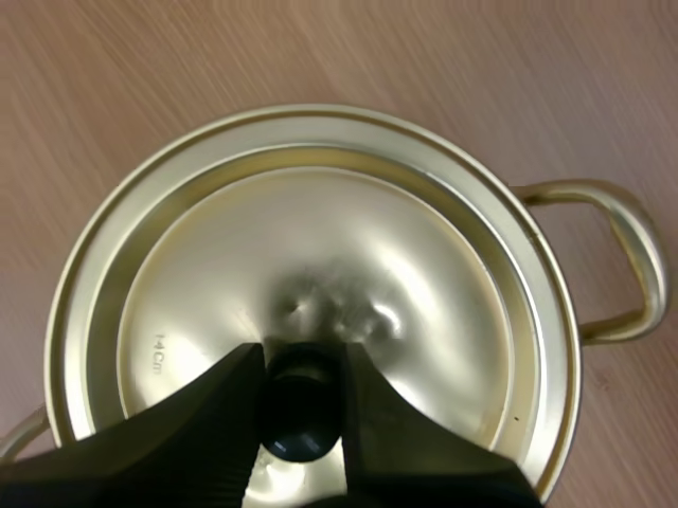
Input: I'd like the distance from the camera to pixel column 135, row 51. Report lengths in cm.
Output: 19.8cm
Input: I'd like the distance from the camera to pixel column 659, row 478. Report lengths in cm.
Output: 20.2cm
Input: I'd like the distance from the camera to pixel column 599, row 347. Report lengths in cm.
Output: 20.0cm
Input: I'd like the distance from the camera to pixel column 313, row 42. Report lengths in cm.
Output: 19.6cm
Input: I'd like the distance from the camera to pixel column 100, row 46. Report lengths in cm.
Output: 19.8cm
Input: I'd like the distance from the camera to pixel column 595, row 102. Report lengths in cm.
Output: 19.4cm
